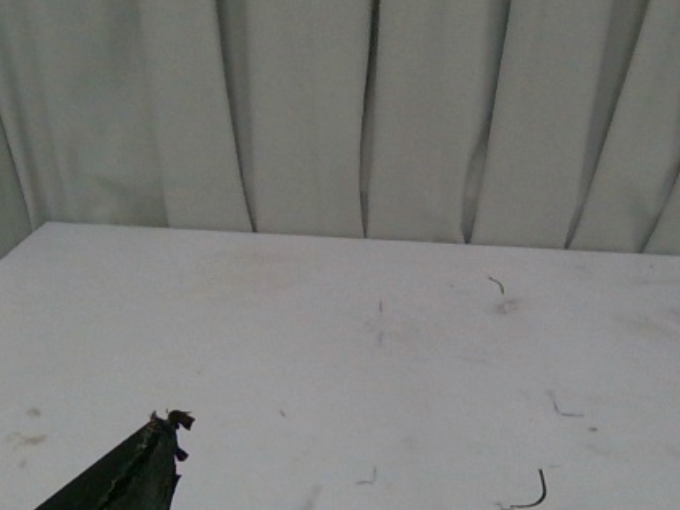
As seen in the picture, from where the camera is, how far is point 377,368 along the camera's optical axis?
20.66 inches

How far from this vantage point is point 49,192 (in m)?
0.73

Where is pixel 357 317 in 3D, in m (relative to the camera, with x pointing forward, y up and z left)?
(0.590, -0.057, -0.017)

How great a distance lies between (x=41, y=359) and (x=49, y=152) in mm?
264

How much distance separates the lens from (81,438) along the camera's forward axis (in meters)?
0.46

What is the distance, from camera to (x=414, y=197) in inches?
27.04

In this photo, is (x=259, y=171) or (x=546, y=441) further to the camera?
(x=259, y=171)

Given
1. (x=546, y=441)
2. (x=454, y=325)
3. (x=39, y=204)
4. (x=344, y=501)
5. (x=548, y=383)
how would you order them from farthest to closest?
(x=39, y=204)
(x=454, y=325)
(x=548, y=383)
(x=546, y=441)
(x=344, y=501)

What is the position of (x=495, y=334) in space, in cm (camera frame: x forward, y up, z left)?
(56.6, -7.1, -13.8)

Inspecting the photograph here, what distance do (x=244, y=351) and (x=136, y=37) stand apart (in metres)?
0.32

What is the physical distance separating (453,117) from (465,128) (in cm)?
1.8

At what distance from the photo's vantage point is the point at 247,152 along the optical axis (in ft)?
2.24

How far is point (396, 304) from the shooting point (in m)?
0.61

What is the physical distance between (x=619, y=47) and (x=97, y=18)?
48.3 cm

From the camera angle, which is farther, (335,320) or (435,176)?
(435,176)

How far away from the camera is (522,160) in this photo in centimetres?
64.5

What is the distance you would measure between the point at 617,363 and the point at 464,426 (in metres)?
0.16

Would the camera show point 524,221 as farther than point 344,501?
Yes

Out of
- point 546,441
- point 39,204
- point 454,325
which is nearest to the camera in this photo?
point 546,441

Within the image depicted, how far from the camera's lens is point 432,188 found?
0.68 m

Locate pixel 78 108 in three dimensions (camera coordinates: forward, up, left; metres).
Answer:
(0.671, 0.147, 0.263)

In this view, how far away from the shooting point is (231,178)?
0.69 metres

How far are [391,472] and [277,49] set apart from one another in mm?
393
